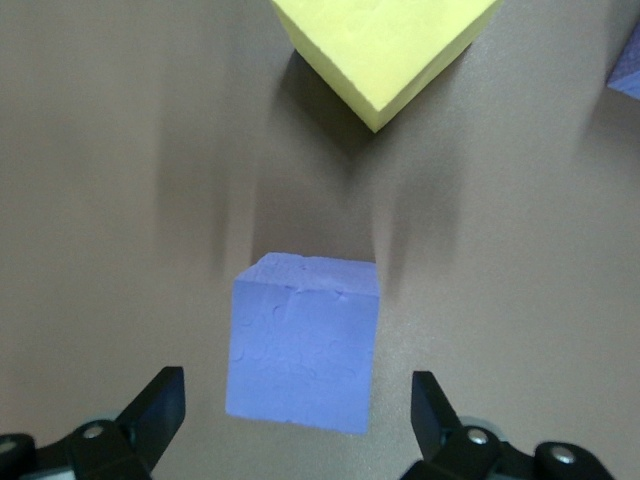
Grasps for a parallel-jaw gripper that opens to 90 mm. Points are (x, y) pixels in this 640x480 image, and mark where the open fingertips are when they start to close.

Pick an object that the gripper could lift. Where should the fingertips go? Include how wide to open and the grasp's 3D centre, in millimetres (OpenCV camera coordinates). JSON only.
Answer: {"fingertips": [[227, 319], [395, 339]], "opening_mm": 80, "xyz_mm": [-6, 40, 183]}

